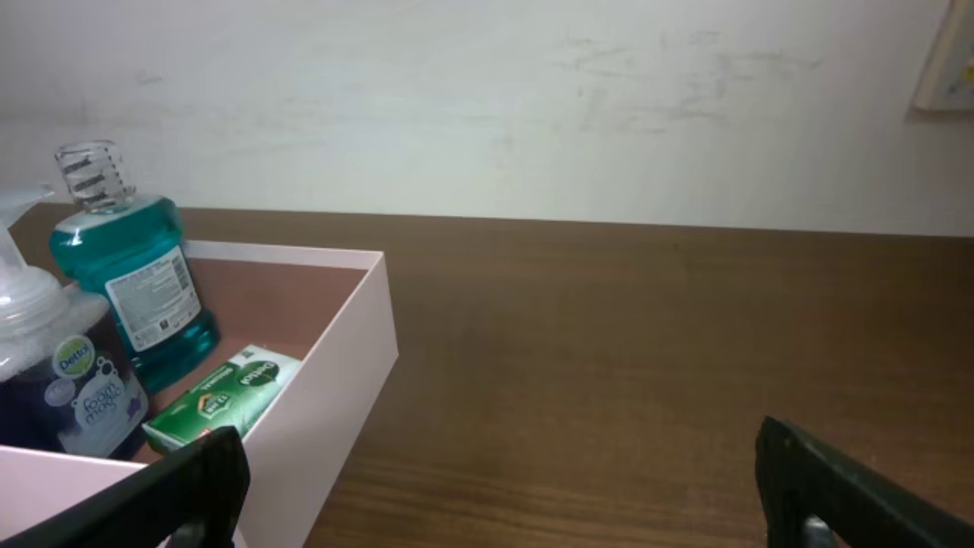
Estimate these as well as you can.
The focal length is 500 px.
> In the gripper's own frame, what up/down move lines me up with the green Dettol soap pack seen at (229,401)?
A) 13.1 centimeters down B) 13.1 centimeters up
A)
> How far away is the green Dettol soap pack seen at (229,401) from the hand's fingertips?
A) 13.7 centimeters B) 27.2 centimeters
B)
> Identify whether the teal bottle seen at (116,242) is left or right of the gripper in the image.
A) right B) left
B)
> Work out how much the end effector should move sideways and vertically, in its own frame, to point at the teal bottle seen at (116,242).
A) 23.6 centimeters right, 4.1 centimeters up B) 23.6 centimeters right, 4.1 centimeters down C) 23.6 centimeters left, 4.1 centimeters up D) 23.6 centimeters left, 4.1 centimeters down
D)
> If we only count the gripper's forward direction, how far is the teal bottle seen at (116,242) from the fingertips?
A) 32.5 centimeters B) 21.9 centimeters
B)
